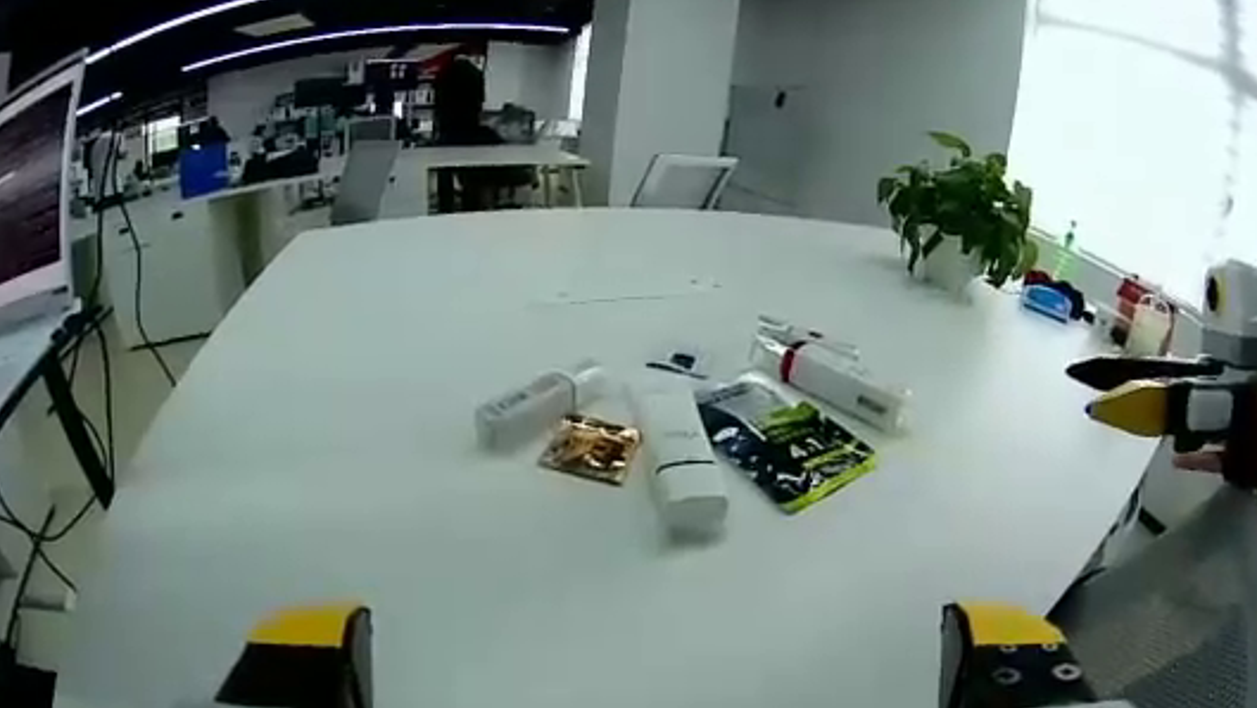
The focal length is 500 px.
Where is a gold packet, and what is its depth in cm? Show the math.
Pixel: (590, 447)
Edge pixels: (552, 438), (631, 457)
Span in the image = √((631 - 552)² + (457 - 438)²) = 81 px
Physical span ≈ 6.2 cm
Distance = focal length × physical span / span in the image = 500 × 6.2 / 81 = 38.3 cm
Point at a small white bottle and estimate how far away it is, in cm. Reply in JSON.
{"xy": [521, 412], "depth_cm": 36.1}
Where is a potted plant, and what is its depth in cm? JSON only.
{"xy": [961, 219], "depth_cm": 83.6}
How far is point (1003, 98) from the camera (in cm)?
178.9
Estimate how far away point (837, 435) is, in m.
0.41
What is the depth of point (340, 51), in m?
4.17
